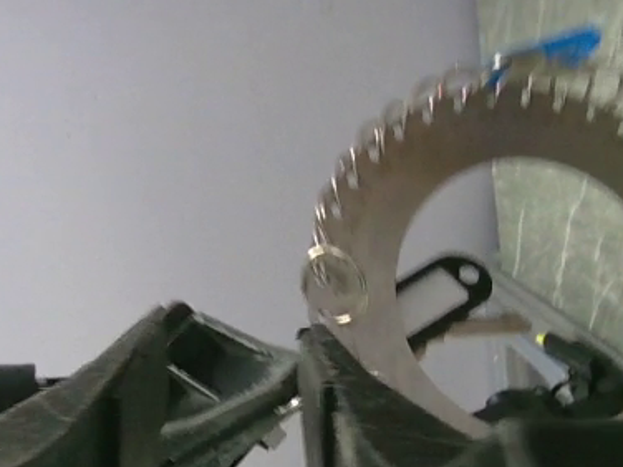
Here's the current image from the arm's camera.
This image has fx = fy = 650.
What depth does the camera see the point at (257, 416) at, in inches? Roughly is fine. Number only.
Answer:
8
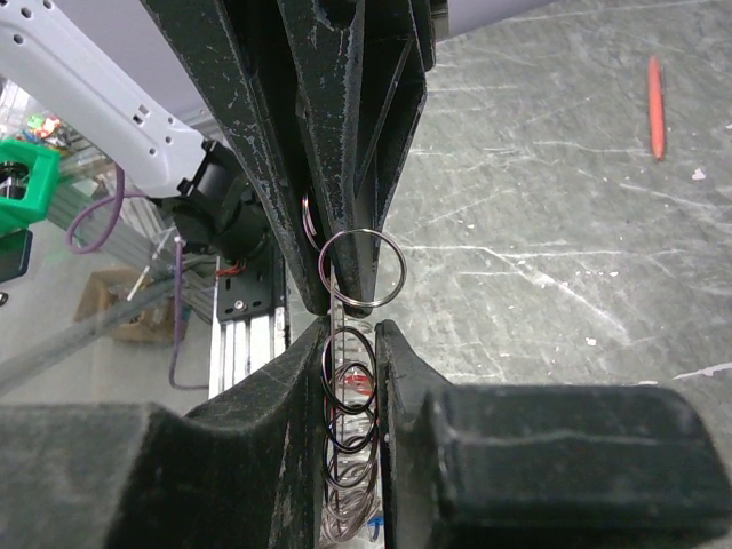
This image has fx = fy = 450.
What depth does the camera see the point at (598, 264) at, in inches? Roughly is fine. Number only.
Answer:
17
